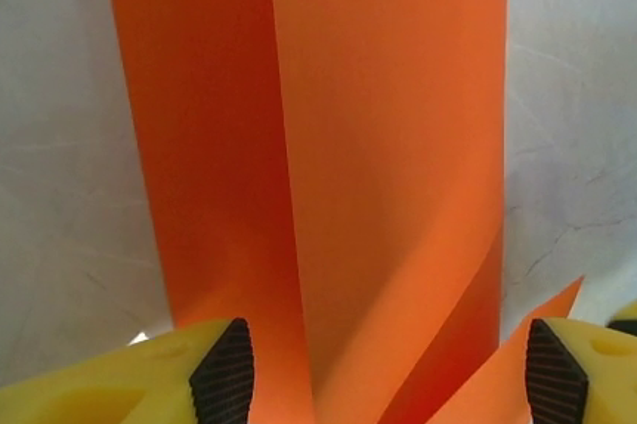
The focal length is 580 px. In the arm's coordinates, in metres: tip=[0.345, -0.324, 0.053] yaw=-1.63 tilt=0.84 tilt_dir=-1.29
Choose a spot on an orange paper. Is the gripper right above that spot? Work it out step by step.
Orange paper: at (348, 278)
Going straight down, the gripper lands at: (285, 295)
Gap right in the picture ≈ 0.014 m
Gap up in the picture ≈ 0.000 m
Picture right, in the arm's axes = (cos(yaw), sin(yaw)) = (cos(-1.63), sin(-1.63)) = (-0.059, -0.998)
Picture up, in the arm's axes = (-sin(yaw), cos(yaw)) = (0.998, -0.059)
Move = gap right · picture right + gap up · picture up = 0.014 · (-0.059, -0.998) + 0.000 · (0.998, -0.059) = (-0.001, -0.014) m
Goal = tip + move = (0.345, -0.324) + (-0.001, -0.014) = (0.344, -0.338) m
Distance to move = √((-0.001)² + (-0.014)²) = 0.014 m
Lined up (within 0.02 m)? 0.014 < 0.02, so yes
